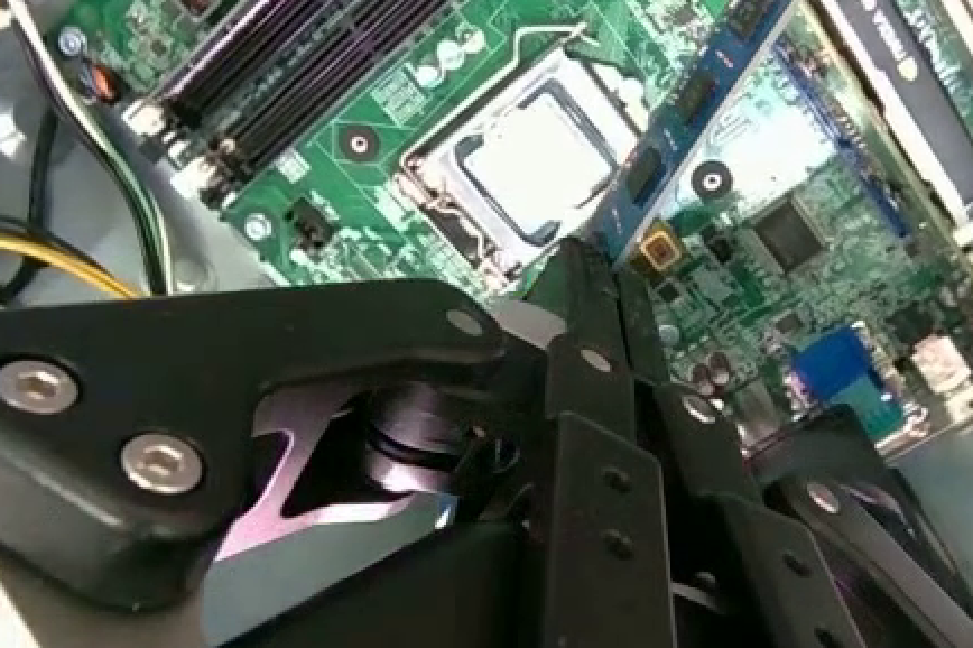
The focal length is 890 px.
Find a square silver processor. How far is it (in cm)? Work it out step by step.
Pixel: (530, 167)
Opposite edges: (467, 218), (610, 95)
Size in the image = √((610 - 467)² + (218 - 95)²) = 189 px
True size ≈ 5.5 cm
Distance from the camera = focal length · true size / size in the image = 890 · 5.5 / 189 = 25.9 cm
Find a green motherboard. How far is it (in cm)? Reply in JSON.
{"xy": [803, 229], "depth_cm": 27.2}
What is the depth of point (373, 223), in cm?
27.7
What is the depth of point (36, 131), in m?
0.276
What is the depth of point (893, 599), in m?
0.108
